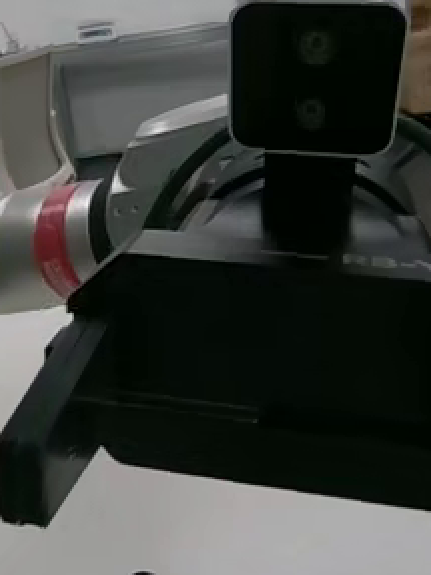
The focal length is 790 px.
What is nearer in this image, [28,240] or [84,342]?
[84,342]

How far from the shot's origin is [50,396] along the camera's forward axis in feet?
0.555

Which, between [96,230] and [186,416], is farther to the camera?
[96,230]

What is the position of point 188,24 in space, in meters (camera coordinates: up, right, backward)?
(1.525, -0.161, -4.548)

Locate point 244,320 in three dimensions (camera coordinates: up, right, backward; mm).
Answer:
(-8, 7, -201)

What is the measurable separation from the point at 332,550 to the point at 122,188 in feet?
1.273

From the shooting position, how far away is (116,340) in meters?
0.208

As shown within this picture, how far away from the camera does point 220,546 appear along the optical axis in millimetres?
656

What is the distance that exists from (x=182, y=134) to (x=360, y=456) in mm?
211

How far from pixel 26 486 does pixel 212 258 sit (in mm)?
74

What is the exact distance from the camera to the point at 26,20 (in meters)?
4.459

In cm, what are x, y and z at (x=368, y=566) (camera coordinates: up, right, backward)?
(-21.6, 11.7, -62.4)

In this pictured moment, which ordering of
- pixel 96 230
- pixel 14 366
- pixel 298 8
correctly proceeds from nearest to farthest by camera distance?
pixel 298 8
pixel 96 230
pixel 14 366

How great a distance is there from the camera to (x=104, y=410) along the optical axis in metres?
0.208

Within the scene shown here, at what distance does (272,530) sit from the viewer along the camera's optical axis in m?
0.671

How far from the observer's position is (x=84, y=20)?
176.75 inches

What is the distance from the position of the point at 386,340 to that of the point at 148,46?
4441 millimetres

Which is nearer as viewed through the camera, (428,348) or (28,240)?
(428,348)

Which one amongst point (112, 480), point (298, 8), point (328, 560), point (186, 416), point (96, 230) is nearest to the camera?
point (298, 8)

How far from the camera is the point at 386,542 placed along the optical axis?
0.649m

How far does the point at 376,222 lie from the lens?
23.4 centimetres

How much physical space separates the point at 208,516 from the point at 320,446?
515 mm
